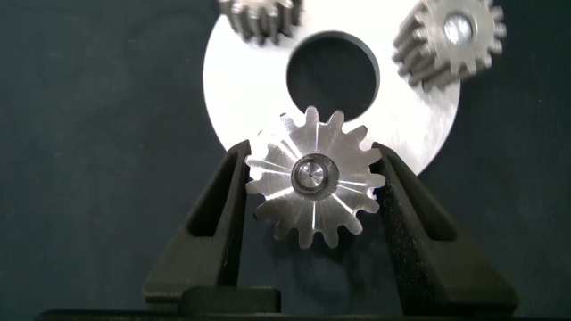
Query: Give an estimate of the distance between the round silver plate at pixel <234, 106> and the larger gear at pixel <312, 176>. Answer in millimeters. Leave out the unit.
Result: 81
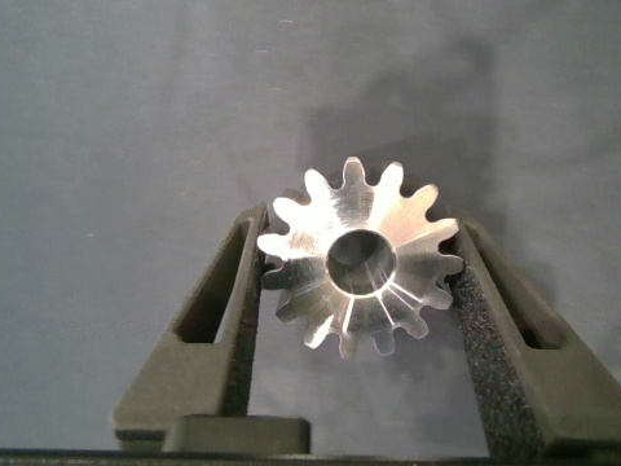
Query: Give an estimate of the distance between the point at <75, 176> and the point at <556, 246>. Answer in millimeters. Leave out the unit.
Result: 180
